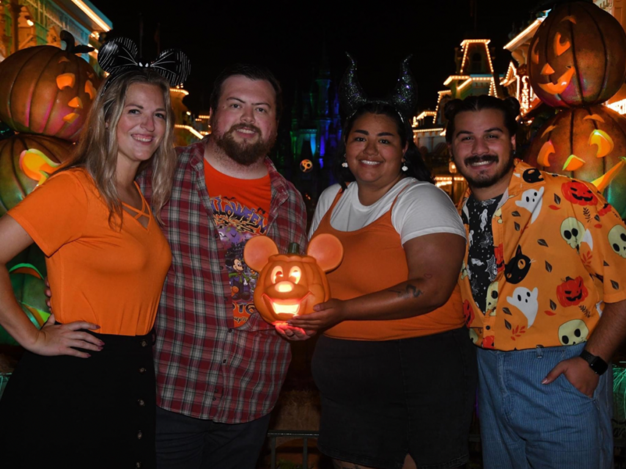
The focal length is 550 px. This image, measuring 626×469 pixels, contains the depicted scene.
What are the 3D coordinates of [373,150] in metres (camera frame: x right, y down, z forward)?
(0.34, -0.47, 3.03)

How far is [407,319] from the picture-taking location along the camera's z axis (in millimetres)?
2812

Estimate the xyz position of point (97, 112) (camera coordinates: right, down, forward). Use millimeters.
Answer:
(-1046, -592, 2645)

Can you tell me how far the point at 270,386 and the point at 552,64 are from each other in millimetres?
4704

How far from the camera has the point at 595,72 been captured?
567 cm

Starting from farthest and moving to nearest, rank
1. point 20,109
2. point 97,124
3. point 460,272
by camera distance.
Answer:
point 20,109 > point 460,272 > point 97,124

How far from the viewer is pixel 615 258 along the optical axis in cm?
277

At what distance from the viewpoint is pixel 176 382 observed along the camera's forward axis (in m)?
2.97

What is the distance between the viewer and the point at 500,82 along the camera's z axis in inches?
770

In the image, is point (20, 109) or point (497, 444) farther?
point (20, 109)

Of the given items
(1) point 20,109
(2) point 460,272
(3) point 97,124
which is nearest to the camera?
(3) point 97,124

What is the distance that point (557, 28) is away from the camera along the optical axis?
5809 mm

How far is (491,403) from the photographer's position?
3.00 m

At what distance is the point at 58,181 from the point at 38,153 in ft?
12.5

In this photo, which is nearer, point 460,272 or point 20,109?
point 460,272

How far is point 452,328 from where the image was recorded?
295cm

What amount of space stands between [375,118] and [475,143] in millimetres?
587

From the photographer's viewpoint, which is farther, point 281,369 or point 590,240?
point 281,369

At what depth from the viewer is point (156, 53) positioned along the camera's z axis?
1842 centimetres

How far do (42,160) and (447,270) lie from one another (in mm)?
4692

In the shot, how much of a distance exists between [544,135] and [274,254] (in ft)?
14.4

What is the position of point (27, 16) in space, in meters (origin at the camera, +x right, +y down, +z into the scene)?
(-4.76, -3.64, 9.09)

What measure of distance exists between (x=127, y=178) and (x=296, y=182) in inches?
2319
